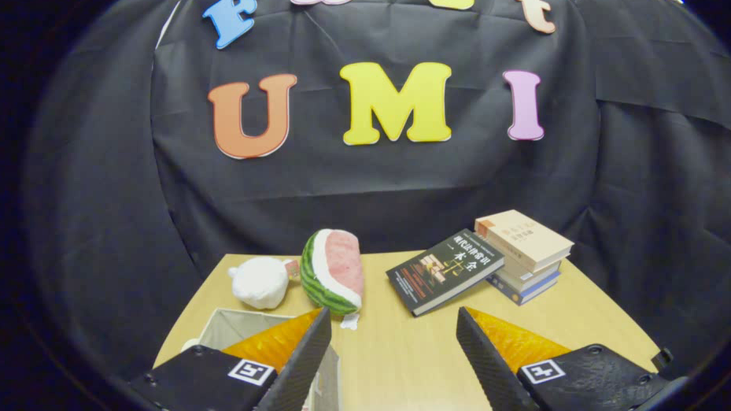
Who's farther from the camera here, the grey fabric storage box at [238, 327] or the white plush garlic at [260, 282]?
The white plush garlic.
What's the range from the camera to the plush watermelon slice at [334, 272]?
21.0 inches.
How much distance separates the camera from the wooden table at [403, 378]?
13.8 inches.
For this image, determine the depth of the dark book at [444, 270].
22.0 inches.
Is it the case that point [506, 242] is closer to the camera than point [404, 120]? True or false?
True.
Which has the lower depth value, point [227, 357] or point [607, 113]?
Point [227, 357].
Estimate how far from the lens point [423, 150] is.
30.6 inches.
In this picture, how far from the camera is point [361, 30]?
24.5 inches.
